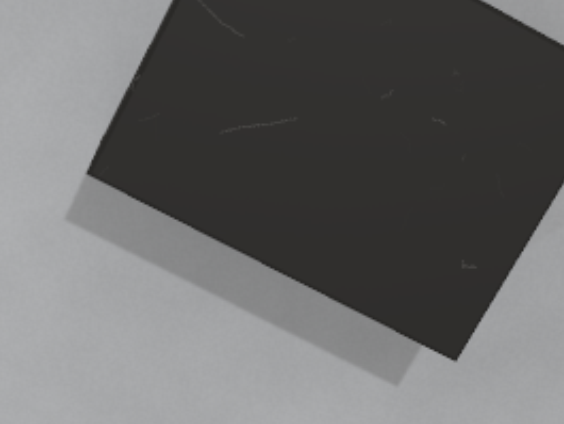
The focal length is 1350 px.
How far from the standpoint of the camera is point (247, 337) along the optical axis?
0.867 ft

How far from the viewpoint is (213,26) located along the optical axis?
21.8cm

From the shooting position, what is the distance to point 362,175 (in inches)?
8.85

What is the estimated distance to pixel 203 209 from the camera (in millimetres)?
225

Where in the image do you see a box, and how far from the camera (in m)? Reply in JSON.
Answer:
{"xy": [352, 118], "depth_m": 0.222}

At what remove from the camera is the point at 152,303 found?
0.859 ft

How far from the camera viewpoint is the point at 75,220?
257 mm

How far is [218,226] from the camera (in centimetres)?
22.6
